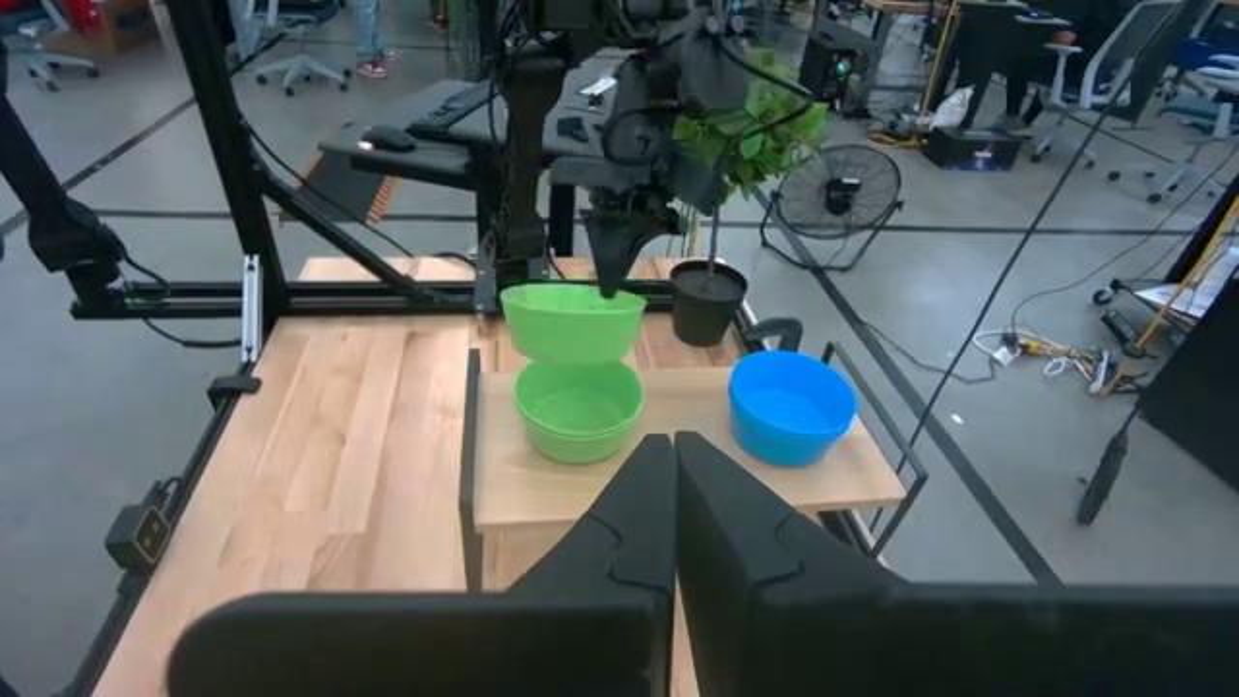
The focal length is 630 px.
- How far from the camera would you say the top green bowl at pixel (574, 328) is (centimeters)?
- 54.1 centimeters
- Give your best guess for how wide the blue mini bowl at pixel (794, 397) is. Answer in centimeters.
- 11.4 centimeters
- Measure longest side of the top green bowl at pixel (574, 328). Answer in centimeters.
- 11.6 centimeters
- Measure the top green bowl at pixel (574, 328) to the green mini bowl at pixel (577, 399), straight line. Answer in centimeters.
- 10.7 centimeters
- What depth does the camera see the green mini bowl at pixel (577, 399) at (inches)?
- 24.6 inches
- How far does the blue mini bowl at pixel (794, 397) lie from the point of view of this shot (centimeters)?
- 62.9 centimeters
